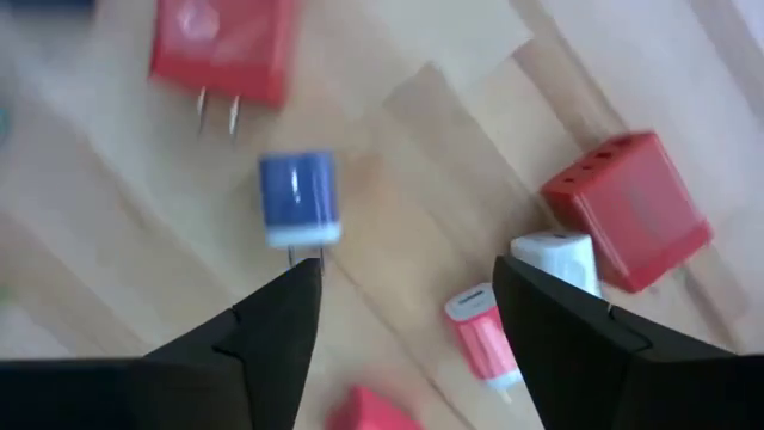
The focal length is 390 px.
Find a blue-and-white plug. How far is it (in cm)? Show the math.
Pixel: (299, 196)
Edge pixels: (294, 153), (303, 246)
Apparent size = √((303 - 294)² + (246 - 153)²) = 93 px
Real size ≈ 3.5 cm
Distance = focal length × real size / apparent size = 390 × 3.5 / 93 = 14.7 cm
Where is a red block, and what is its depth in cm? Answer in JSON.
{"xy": [627, 209], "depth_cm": 16.0}
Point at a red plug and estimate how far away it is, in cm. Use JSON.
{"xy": [221, 48], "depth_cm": 13.5}
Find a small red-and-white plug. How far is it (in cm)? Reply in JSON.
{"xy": [485, 335], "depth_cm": 16.1}
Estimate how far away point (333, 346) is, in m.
0.183
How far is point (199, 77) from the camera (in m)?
0.136
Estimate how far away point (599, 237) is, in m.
0.161
